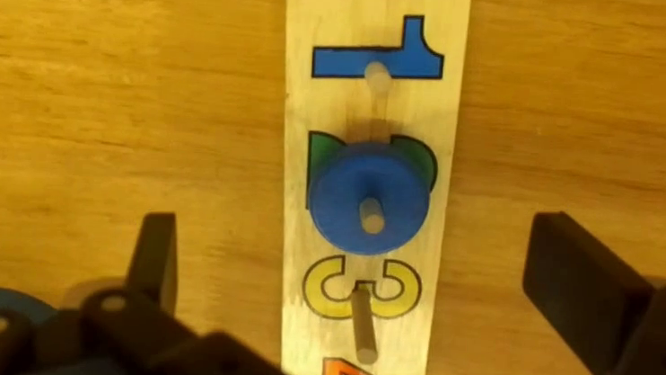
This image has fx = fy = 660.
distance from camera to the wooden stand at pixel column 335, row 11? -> Approx. 19.4 cm
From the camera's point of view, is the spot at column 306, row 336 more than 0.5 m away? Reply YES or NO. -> NO
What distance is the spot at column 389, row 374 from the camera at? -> Approx. 24.6 cm
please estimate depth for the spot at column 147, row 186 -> Approx. 22.8 cm
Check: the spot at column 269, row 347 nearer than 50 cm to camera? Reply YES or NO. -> YES
